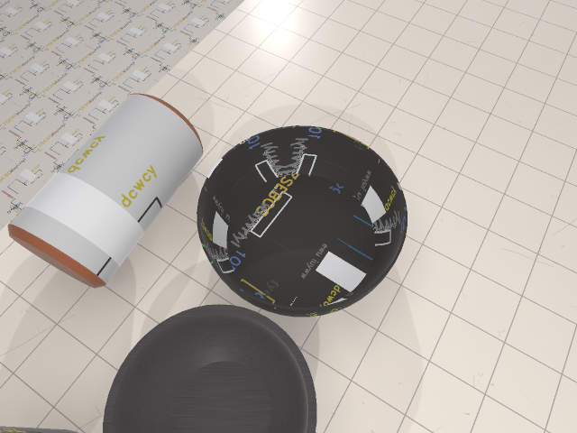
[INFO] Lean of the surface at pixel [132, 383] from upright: 14°
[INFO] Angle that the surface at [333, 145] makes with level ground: 84°
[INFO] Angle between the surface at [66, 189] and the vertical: 88°
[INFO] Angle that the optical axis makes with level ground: 62°
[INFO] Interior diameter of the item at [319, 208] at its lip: 13 cm
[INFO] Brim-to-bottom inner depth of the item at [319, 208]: 4 cm
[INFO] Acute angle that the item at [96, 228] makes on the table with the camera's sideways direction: 63°
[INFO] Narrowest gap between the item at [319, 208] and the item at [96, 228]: 2 cm
